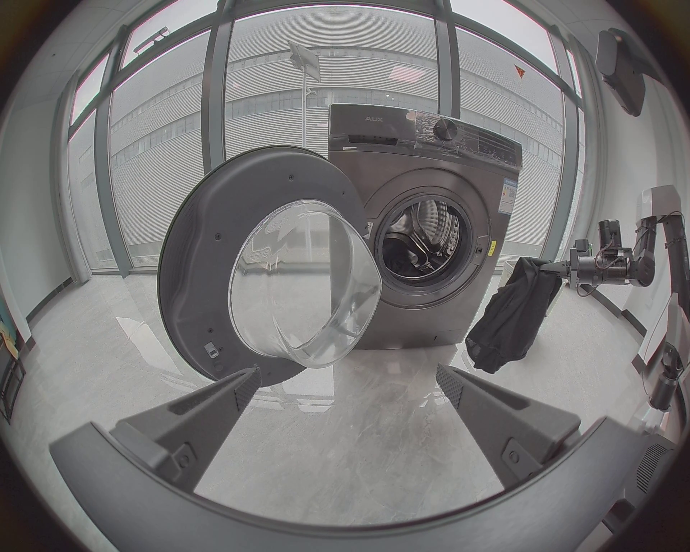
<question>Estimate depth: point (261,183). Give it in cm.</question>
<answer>Around 20.9 centimetres</answer>
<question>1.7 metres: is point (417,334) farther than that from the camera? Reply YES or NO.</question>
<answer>NO</answer>
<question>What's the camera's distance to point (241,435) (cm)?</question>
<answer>Around 42.1 centimetres</answer>
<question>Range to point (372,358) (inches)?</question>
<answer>Around 28.4 inches</answer>
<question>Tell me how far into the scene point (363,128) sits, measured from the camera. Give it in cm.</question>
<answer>Around 37.1 centimetres</answer>
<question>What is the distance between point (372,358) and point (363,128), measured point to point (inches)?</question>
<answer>Around 30.5 inches</answer>
